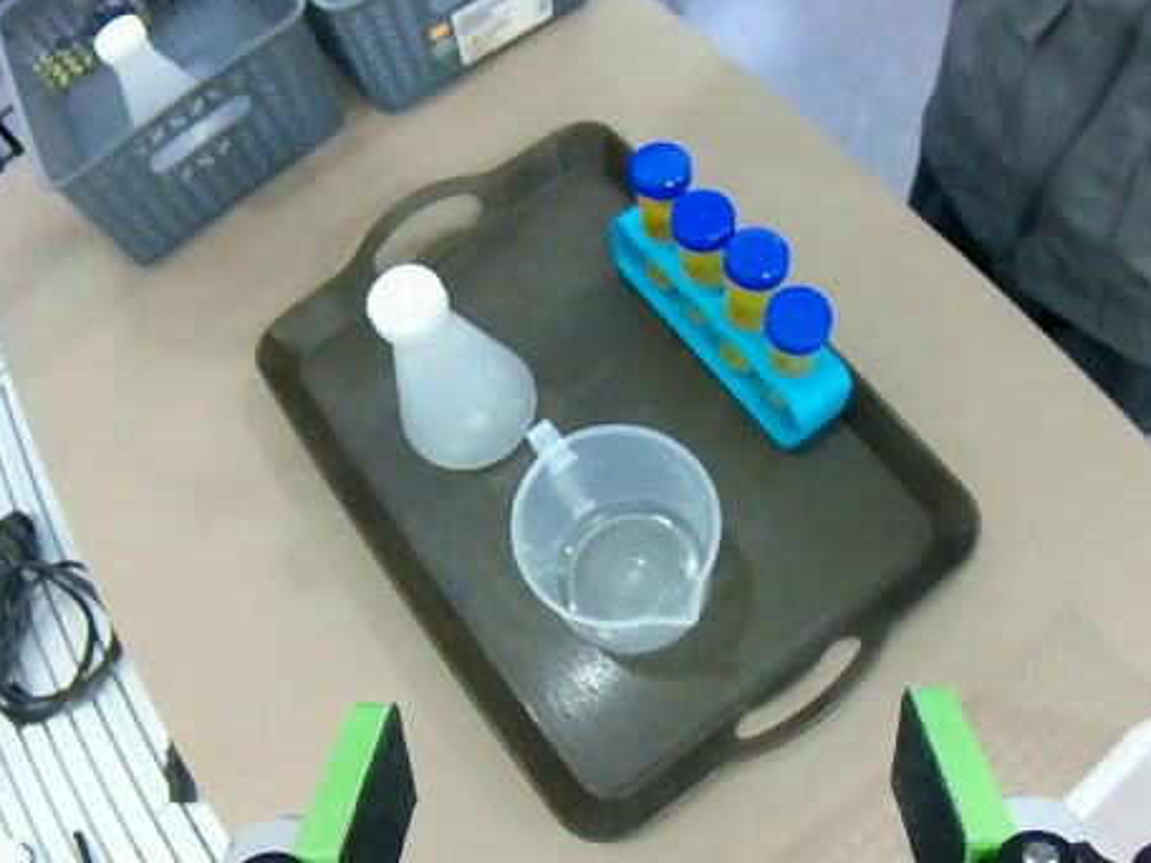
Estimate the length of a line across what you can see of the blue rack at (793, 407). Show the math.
Real size ≈ 17.4 cm
Edges: (623, 215), (829, 420)
Size in pixels = sqrt((829 - 623)^2 + (420 - 215)^2) = 291 px
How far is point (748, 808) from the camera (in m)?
0.470
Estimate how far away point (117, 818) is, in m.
0.612
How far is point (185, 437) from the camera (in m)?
0.578
